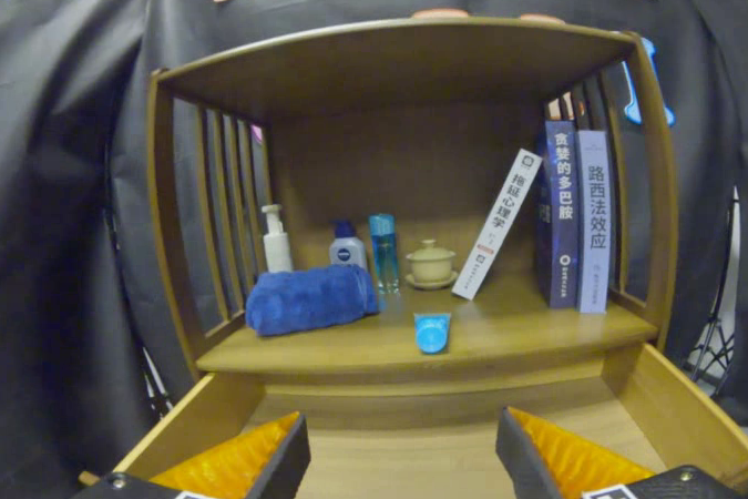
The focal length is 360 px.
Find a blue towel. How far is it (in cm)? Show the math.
Position in the image: (325, 296)
Opposite edges: (247, 306), (374, 292)
Size in pixels = √((374 − 247)² + (306 − 292)²) = 128 px
True size ≈ 17.0 cm
Distance = focal length × true size ÷ size in pixels = 360 × 17.0 ÷ 128 = 47.8 cm
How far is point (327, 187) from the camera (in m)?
0.66
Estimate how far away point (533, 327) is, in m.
0.41
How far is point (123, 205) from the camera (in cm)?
58.6
